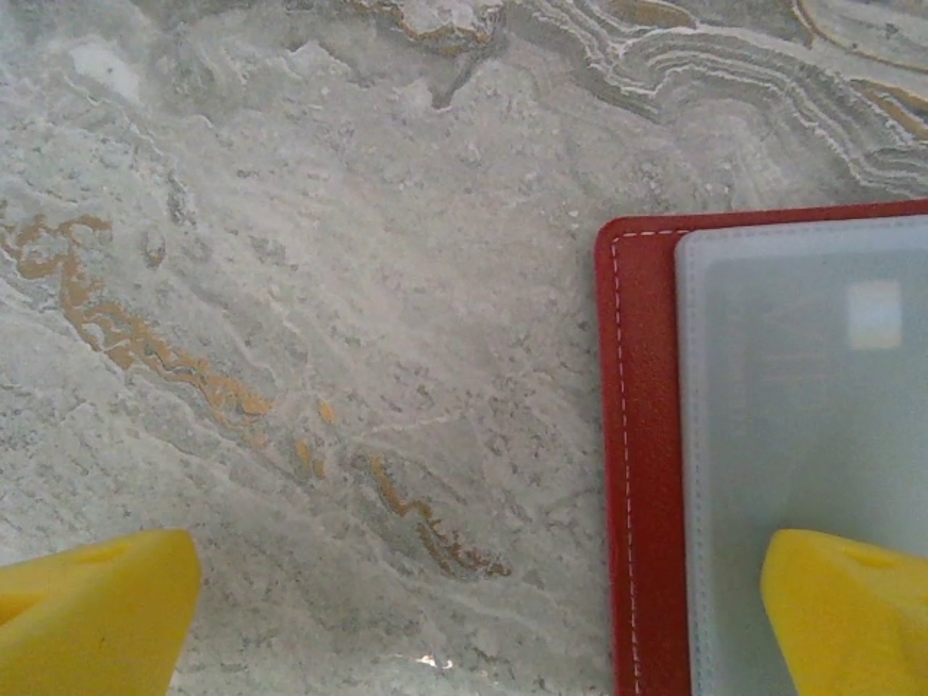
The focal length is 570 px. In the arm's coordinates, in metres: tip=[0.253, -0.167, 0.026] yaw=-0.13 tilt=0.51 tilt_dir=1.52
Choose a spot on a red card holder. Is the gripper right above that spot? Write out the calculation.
Red card holder: at (635, 297)
Where the gripper would land: (482, 541)
Error right in the image ≈ 0.027 m
Error up in the image ≈ 0.045 m
Image right, in the arm's axes = (cos(yaw), sin(yaw)) = (cos(-0.13), sin(-0.13)) = (0.992, -0.130)
Image up, in the arm's axes = (-sin(yaw), cos(yaw)) = (0.130, 0.992)
Move = error right × image right + error up × image up = 0.027 × (0.992, -0.130) + 0.045 × (0.130, 0.992) = (0.033, 0.041) m
New position = tip + move = (0.253, -0.167) + (0.033, 0.041) = (0.286, -0.126) m
Length of the move = √(0.033² + 0.041²) = 0.053 m
Lined up (within 0.02 m)? 0.053 ≥ 0.02, so no
